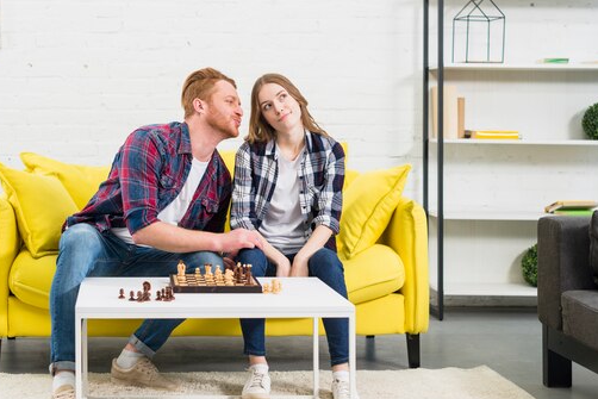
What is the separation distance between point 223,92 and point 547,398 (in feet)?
4.53

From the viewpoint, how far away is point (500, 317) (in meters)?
4.51

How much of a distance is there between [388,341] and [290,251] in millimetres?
960

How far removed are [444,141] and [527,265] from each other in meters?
0.76

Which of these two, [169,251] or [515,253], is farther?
[515,253]

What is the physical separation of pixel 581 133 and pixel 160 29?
7.11ft

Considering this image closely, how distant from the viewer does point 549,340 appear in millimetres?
3049

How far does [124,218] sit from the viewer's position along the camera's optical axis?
2.95 metres

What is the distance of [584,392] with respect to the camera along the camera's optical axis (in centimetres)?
299

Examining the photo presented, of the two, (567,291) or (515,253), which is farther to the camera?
(515,253)

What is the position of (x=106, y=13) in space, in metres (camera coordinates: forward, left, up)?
(4.58, 0.93, 0.90)

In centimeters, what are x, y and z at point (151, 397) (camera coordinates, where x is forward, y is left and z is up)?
(279, 43, -58)

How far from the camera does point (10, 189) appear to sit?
3242mm

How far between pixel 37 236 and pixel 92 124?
1498 mm

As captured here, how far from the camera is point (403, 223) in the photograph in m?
3.38

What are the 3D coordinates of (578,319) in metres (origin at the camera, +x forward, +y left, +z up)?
(2.77, -0.82, -0.35)

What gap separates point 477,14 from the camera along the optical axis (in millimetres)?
4743

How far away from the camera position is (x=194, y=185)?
9.70 feet

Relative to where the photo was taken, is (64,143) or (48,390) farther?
(64,143)

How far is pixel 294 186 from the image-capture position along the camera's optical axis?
3.15 metres

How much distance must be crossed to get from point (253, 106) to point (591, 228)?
1.13 m
